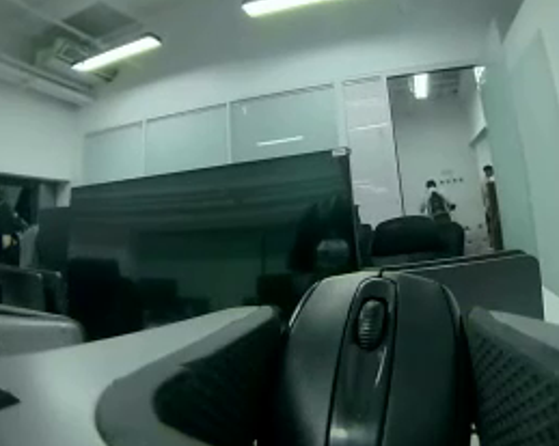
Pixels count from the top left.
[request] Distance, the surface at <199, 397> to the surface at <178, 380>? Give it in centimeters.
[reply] Around 1.1 cm.
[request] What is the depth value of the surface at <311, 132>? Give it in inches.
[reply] Roughly 139.8 in.
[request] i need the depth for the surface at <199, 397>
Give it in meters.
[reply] Depth: 0.089 m.
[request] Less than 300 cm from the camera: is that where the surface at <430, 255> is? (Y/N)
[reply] Y
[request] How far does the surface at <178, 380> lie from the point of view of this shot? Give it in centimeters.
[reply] It's roughly 8.3 cm from the lens.
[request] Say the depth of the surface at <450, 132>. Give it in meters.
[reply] About 3.118 m from the camera.
